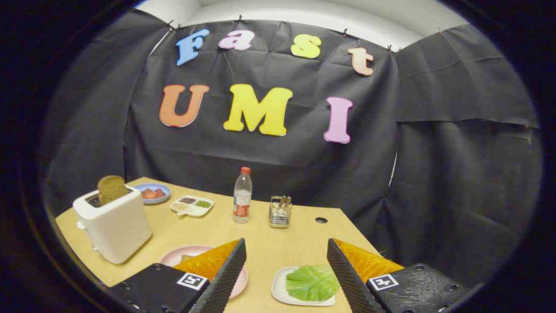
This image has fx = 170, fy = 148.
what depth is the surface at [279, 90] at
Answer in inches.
Approx. 35.1 inches
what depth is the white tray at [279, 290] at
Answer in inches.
Approx. 9.5 inches
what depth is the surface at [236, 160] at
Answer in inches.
Approx. 35.4 inches
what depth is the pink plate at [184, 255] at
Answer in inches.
Approx. 11.3 inches
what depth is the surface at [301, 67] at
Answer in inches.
Approx. 34.6 inches
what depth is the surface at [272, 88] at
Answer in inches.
Approx. 35.0 inches
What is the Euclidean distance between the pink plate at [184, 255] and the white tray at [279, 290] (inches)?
Approx. 9.3 inches
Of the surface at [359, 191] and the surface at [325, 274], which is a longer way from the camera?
The surface at [359, 191]
